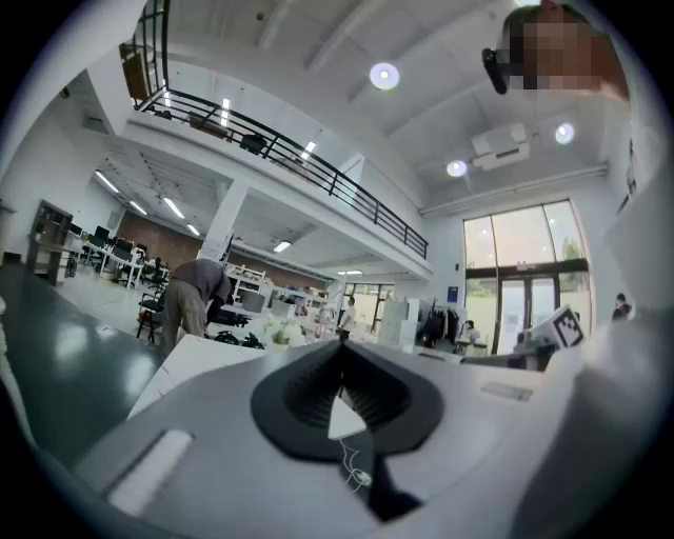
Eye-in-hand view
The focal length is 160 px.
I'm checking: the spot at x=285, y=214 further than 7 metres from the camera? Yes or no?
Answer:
no
